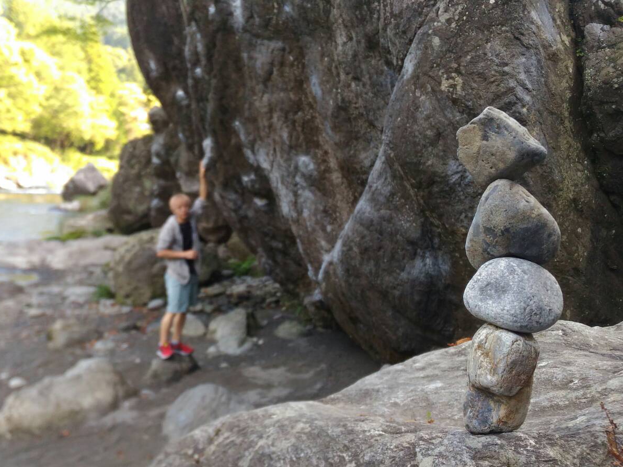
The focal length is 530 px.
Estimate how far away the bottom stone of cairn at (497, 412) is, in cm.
198.0
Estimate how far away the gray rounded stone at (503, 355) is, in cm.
190.3
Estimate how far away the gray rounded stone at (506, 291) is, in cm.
190.9
